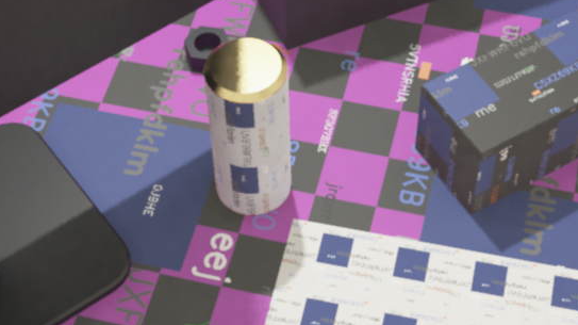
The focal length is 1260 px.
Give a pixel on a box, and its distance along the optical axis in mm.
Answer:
(526, 109), 841 mm

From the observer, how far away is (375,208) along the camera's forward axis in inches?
34.78

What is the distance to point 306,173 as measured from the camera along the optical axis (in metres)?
0.902

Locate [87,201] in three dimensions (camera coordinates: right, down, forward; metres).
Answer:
(-0.141, 0.028, 0.879)

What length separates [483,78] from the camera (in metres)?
0.857

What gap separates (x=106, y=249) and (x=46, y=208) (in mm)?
57

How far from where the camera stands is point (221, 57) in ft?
2.596

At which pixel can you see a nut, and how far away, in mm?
(200, 43), 967 mm

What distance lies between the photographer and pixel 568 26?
34.77 inches

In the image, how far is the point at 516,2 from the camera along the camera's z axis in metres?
0.995

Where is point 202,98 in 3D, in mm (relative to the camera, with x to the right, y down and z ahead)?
(-65, -48, 944)

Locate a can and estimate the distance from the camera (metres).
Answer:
[249, 125], 0.793 metres

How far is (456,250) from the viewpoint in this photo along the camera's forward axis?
0.861 m

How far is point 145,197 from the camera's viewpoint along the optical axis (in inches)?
35.12
